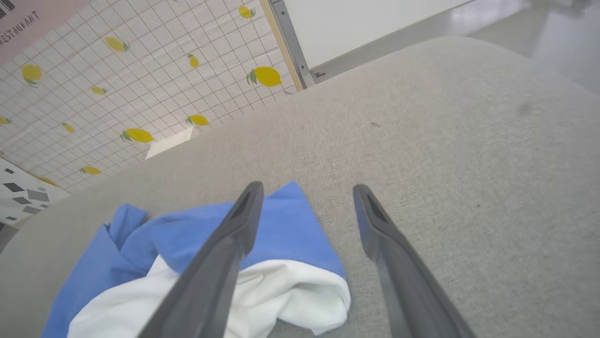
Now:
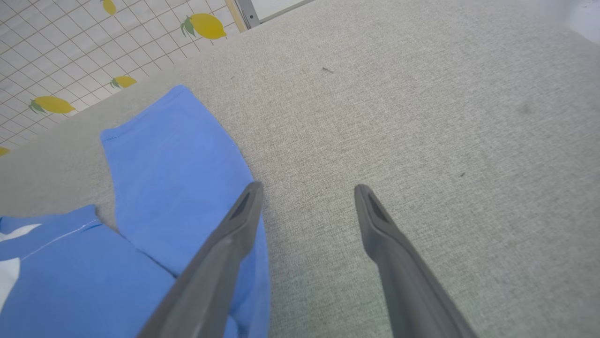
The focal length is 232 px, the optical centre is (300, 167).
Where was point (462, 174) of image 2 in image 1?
[478, 206]
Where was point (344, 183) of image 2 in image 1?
[388, 208]
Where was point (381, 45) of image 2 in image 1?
[417, 106]
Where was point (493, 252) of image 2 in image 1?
[501, 262]
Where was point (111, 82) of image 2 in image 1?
[186, 119]
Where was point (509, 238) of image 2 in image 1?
[513, 253]
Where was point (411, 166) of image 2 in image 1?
[439, 198]
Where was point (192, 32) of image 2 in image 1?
[255, 81]
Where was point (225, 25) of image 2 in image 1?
[281, 75]
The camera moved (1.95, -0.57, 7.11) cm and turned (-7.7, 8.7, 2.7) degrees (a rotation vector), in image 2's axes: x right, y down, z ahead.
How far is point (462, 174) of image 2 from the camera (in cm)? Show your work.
In image 1: (478, 206)
Lens distortion: small
Without the rotation = (478, 206) rotated by (7.7, -8.7, -2.7) degrees = (427, 166)
Parallax in x = 427 - 462 = -35 px
Pixels from centre = 427 - 300 = 127 px
Depth = (focal length * move right - pixels from centre * move ahead) / parallax = (232 * 1.95 - 127 * 7.11) / (-35) = (452.4 - 902.97) / (-35) = -450.57 / (-35) = 12.9 cm
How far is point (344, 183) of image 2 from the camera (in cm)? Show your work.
In image 1: (388, 208)
Lens distortion: small
Without the rotation = (388, 208) rotated by (7.7, -8.7, -2.7) degrees = (350, 172)
Parallax in y = 172 - 183 = -11 px
Pixels from centre = 172 - 167 = 5 px
Depth = (focal length * move down - pixels from centre * move ahead) / parallax = (232 * (-0.57) - 5 * 7.11) / (-11) = (-132.24 - 35.55) / (-11) = -167.79 / (-11) = 15.3 cm
